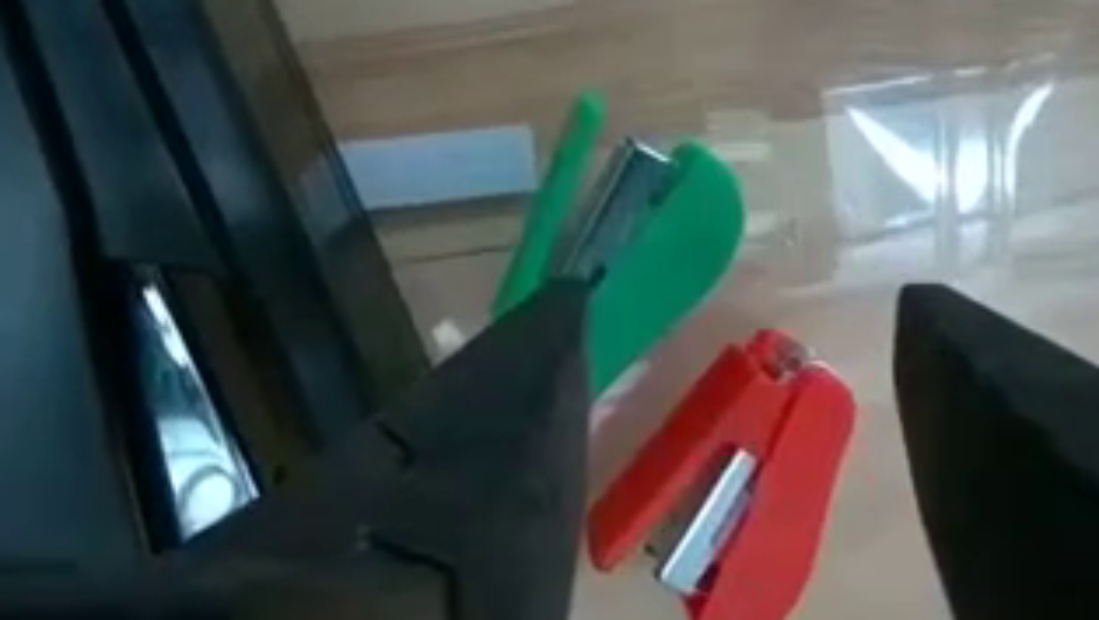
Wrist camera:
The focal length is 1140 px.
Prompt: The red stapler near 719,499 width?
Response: About 1.4 in across.

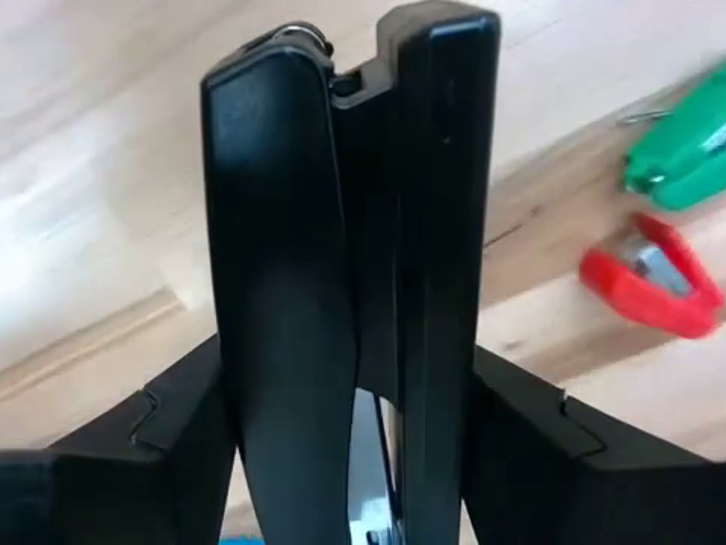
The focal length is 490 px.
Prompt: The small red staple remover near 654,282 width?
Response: About 1.0 in across.

